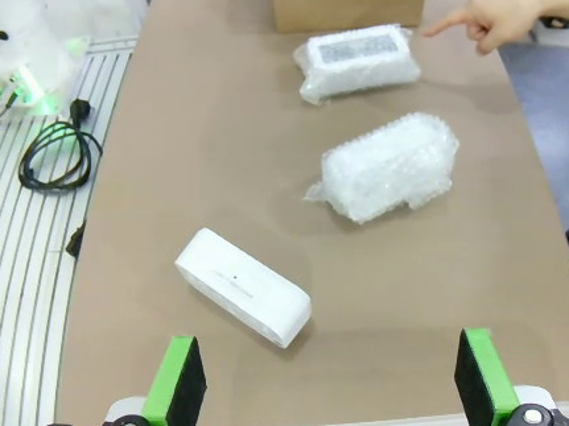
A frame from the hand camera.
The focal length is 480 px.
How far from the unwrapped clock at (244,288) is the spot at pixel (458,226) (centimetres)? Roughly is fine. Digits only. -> 27
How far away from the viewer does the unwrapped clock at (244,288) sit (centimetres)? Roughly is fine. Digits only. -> 44
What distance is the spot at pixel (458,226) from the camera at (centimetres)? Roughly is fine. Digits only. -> 54
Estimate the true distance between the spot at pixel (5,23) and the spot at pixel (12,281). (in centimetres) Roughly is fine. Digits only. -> 45
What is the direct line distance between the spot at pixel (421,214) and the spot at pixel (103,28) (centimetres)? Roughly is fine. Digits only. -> 193
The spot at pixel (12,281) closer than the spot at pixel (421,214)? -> No
